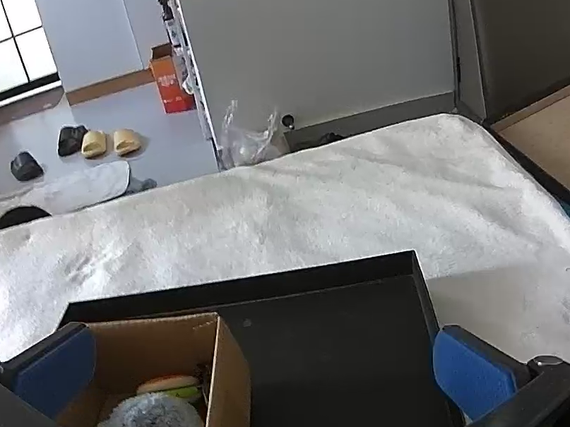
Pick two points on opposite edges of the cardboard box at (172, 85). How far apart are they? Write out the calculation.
Physical size ≈ 30.1 cm
Edge pixels: (158, 45), (181, 111)
Size in the image = √((181 − 158)² + (111 − 45)²) = 70 px
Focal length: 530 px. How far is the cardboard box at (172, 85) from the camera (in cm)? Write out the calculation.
Depth = focal length × physical size ÷ size in the image = 530 × 30.1 ÷ 70 = 227.9 cm
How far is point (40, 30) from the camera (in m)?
2.799
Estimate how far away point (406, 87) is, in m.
1.720
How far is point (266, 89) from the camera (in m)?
1.640
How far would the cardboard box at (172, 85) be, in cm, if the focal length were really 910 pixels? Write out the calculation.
Depth = focal length × physical size ÷ size in the image = 910 × 30.1 ÷ 70 = 391.3 cm
